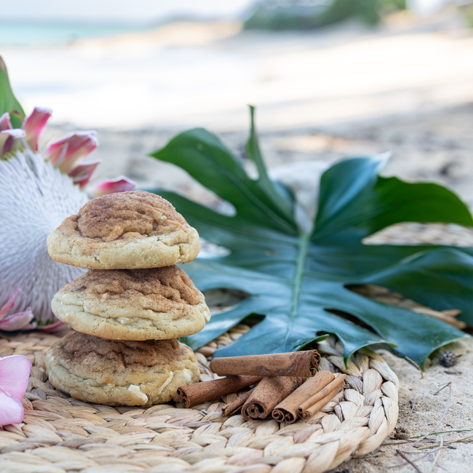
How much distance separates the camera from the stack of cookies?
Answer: Approx. 458 mm.
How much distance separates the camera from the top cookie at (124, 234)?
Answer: Approx. 456 mm.
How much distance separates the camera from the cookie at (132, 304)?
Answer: Approx. 457 mm.
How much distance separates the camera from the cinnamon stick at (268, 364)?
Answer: Approx. 477 mm.
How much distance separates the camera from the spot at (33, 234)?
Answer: Approx. 534 mm.
